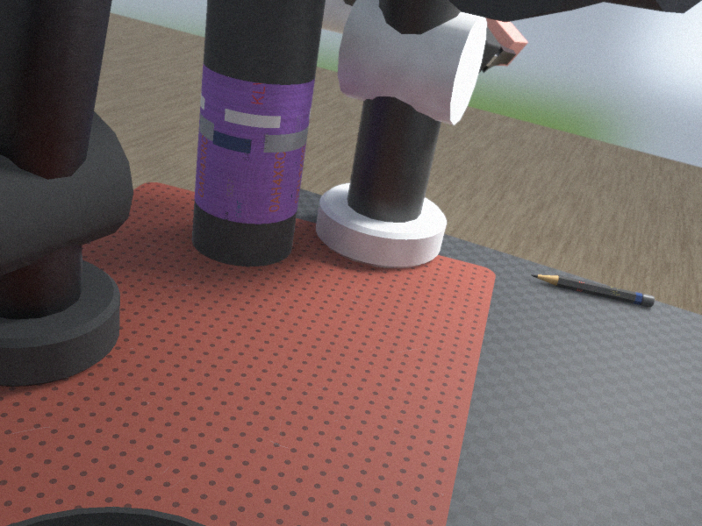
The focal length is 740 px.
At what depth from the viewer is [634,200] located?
3.841m

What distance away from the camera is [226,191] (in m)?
0.587

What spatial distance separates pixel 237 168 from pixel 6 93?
222 millimetres

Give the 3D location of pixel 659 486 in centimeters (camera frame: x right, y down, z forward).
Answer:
(19.1, 13.8, 45.8)

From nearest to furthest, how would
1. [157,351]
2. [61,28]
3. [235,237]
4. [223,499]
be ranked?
[61,28]
[223,499]
[157,351]
[235,237]

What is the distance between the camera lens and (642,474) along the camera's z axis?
0.465 m

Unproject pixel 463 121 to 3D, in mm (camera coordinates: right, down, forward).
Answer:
(711, -894, 4662)

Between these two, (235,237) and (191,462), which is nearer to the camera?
(191,462)

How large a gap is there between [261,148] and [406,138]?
12.8 cm

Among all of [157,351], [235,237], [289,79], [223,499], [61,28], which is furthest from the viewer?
[235,237]

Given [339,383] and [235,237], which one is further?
[235,237]

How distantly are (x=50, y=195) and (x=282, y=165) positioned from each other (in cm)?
21.4

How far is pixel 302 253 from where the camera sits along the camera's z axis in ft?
2.146

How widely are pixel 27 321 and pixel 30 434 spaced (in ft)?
0.232

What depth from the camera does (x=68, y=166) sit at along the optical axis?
0.413 m

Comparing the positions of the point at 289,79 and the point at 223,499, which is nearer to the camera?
the point at 223,499

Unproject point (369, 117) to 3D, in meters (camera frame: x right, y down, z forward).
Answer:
(0.016, -0.124, 0.629)

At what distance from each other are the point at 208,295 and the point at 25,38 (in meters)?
0.255

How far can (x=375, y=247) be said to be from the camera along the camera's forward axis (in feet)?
2.106

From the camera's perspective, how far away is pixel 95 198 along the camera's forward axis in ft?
1.425

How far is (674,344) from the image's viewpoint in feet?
2.026

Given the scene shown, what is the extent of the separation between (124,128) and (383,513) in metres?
3.471

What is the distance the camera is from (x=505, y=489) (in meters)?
0.434
